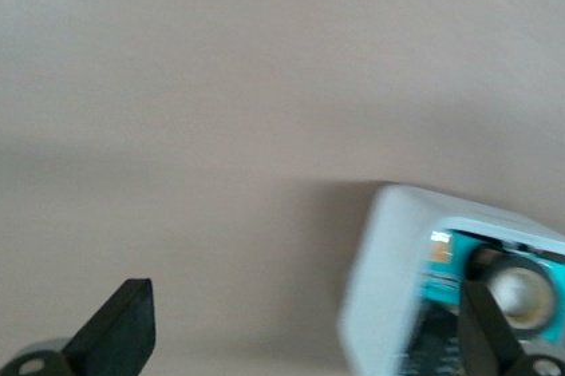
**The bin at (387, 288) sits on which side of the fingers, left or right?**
right

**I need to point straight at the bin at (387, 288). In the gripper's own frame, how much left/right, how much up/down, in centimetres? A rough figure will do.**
right 4 and down 8

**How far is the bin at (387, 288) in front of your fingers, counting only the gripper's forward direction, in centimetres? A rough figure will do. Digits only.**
20

